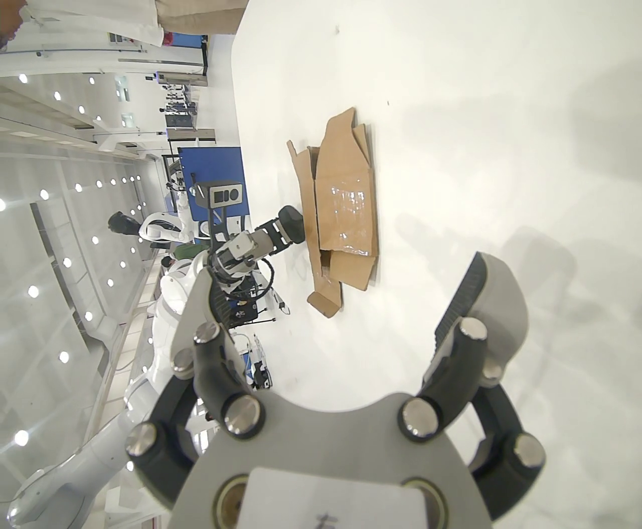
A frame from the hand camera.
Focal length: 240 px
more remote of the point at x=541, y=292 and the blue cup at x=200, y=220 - No blue cup visible.
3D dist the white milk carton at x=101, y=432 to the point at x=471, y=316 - No white milk carton in view.
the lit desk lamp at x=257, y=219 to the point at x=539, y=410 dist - No lit desk lamp in this image.
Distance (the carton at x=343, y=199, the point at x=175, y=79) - 628.7 centimetres.
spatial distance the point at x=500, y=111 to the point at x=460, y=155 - 2.9 centimetres.
